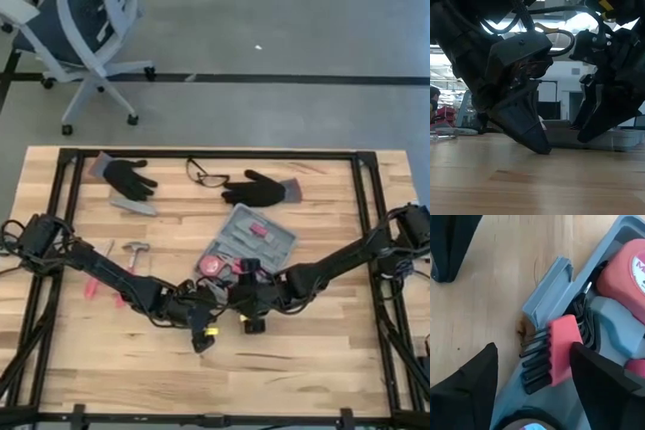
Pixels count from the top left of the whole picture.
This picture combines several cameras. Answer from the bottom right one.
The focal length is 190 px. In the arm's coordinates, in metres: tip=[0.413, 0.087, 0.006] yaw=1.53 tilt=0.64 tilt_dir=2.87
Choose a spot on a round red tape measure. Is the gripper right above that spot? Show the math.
Round red tape measure: at (644, 279)
Where the gripper would land: (536, 354)
Gap right in the image ≈ 0.067 m
Gap up in the image ≈ 0.047 m
Image right, in the arm's axes = (cos(yaw), sin(yaw)) = (cos(1.53), sin(1.53)) = (0.041, 0.999)
Image up, in the arm's axes = (-sin(yaw), cos(yaw)) = (-0.999, 0.041)
Move = gap right × image right + gap up × image up = 0.067 × (0.041, 0.999) + 0.047 × (-0.999, 0.041) = (-0.044, 0.069) m
Goal = tip + move = (0.413, 0.087) + (-0.044, 0.069) = (0.369, 0.156) m
Length of the move = √((-0.044)² + 0.069²) = 0.082 m
Lined up (within 0.02 m)? 0.082 ≥ 0.02, so no
